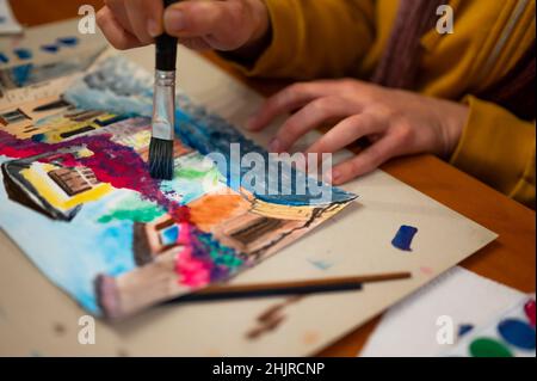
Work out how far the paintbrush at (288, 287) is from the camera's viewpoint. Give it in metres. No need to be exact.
approx. 0.54 m
